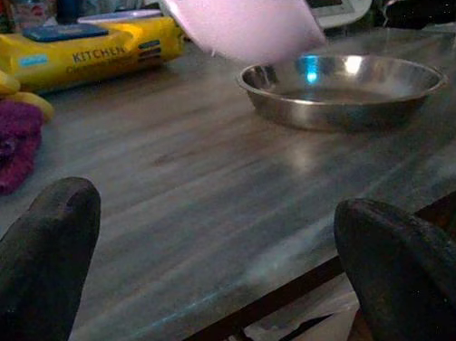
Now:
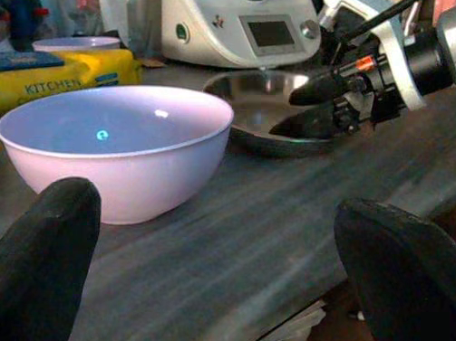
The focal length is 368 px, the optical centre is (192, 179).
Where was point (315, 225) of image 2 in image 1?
[367, 169]
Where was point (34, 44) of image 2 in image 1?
[79, 19]
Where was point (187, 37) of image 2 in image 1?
hidden
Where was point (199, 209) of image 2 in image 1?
[245, 157]
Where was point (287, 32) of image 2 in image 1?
out of view
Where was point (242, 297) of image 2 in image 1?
[291, 231]
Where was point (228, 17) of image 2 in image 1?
out of view
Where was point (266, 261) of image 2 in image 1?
[315, 201]
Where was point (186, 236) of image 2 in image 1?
[232, 180]
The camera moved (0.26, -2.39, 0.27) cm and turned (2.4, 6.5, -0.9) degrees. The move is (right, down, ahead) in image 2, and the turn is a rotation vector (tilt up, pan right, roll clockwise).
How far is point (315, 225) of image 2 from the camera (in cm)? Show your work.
Match in image 1: (367, 169)
Lens distortion: small
Corrected for the turn = (367, 169) rotated by (-2.4, -6.5, 0.9) degrees = (318, 187)
Parallax in y = 187 - 225 = -38 px
Pixels from centre = 187 - 179 = 8 px
Depth = (focal length * move down - pixels from centre * move ahead) / parallax = (368 * (-2.39) - 8 * 0.27) / (-38) = (-879.52 - 2.16) / (-38) = -881.68 / (-38) = 23.2 cm
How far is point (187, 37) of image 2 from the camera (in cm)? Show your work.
Match in image 1: hidden, so can't triangulate
Depth by eye ≈ 65.7 cm
